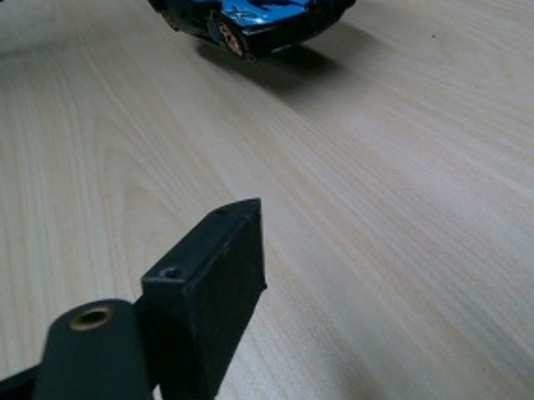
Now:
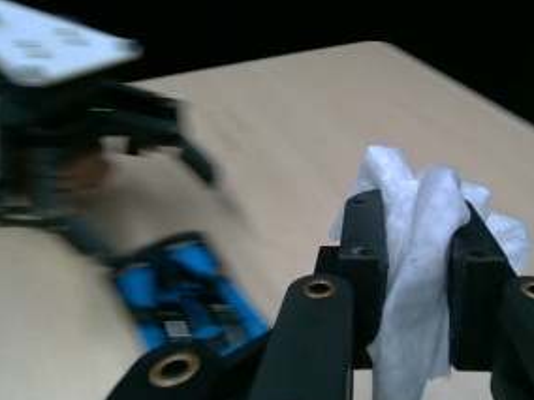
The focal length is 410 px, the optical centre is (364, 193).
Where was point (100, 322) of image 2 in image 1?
[174, 71]
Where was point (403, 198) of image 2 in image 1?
moved
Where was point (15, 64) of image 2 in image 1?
out of view
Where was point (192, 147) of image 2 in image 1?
out of view
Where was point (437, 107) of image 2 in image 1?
out of view
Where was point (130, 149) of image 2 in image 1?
out of view
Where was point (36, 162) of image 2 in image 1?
out of view
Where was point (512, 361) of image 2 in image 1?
on the gripper
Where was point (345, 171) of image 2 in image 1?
out of view
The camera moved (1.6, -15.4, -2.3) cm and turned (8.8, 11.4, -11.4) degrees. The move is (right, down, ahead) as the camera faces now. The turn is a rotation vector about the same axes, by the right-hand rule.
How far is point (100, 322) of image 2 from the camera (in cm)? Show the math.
Same point in image 1: (174, 71)
Lens distortion: small
With the camera's turn undone = (174, 71) rotated by (-8.8, -11.4, 11.4) degrees = (100, 81)
Disparity in y = 81 - 322 = -241 px
Pixels from centre = 81 - 193 = -112 px
Depth = (focal length * move down - pixels from centre * move ahead) / disparity = (410 * (-15.4) - (-112) * (-2.3)) / (-241) = (-6314 - 257.6) / (-241) = -6571.6 / (-241) = 27.3 cm
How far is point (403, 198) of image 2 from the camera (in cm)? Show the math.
Same point in image 1: it moved, so can't triangulate
Depth ≈ 9.1 cm
